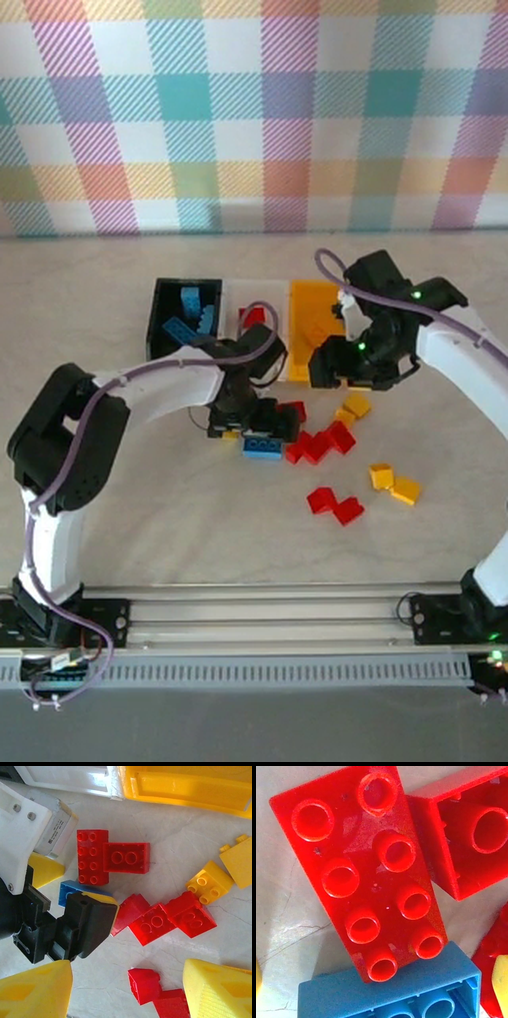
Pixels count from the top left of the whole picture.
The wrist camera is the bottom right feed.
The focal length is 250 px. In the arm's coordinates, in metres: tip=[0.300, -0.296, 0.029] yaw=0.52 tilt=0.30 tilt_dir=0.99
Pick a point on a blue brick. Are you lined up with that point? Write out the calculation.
Blue brick: pixel (389, 995)
Where the gripper would land: (375, 969)
Error right in the picture ~ 0.002 m
Error up in the picture ~ -0.002 m
Picture right, in the arm's axes = (cos(yaw), sin(yaw)) = (cos(0.52), sin(0.52)) = (0.868, 0.497)
Picture up, in the arm's axes = (-sin(yaw), cos(yaw)) = (-0.497, 0.868)
Move = error right * picture right + error up * picture up = 0.002 * (0.868, 0.497) + (-0.002) * (-0.497, 0.868) = (0.003, -0.001) m
New position = tip + move = (0.300, -0.296) + (0.003, -0.001) = (0.303, -0.297) m
Distance to move = sqrt(0.003**2 + (-0.001)**2) = 0.003 m
Lined up (within 0.02 m)? 0.003 < 0.02, so yes
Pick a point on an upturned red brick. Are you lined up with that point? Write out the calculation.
Upturned red brick: pixel (506, 828)
Where the gripper would land: (375, 969)
Error right in the picture ~ 0.036 m
Error up in the picture ~ 0.052 m
Picture right, in the arm's axes = (cos(yaw), sin(yaw)) = (cos(0.52), sin(0.52)) = (0.868, 0.497)
Picture up, in the arm's axes = (-sin(yaw), cos(yaw)) = (-0.497, 0.868)
Move = error right * picture right + error up * picture up = 0.036 * (0.868, 0.497) + 0.052 * (-0.497, 0.868) = (0.005, 0.063) m
New position = tip + move = (0.300, -0.296) + (0.005, 0.063) = (0.305, -0.233) m
Distance to move = sqrt(0.005**2 + 0.063**2) = 0.063 m
Lined up (within 0.02 m)? 0.063 >= 0.02, so no
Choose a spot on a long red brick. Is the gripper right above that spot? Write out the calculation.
Long red brick: pixel (364, 872)
Where the gripper would land: (375, 969)
Error right in the picture ~ -0.006 m
Error up in the picture ~ 0.042 m
Picture right, in the arm's axes = (cos(yaw), sin(yaw)) = (cos(0.52), sin(0.52)) = (0.868, 0.497)
Picture up, in the arm's axes = (-sin(yaw), cos(yaw)) = (-0.497, 0.868)
Move = error right * picture right + error up * picture up = -0.006 * (0.868, 0.497) + 0.042 * (-0.497, 0.868) = (-0.026, 0.033) m
New position = tip + move = (0.300, -0.296) + (-0.026, 0.033) = (0.274, -0.263) m
Distance to move = sqrt((-0.026)**2 + 0.033**2) = 0.042 m
Lined up (within 0.02 m)? 0.042 >= 0.02, so no
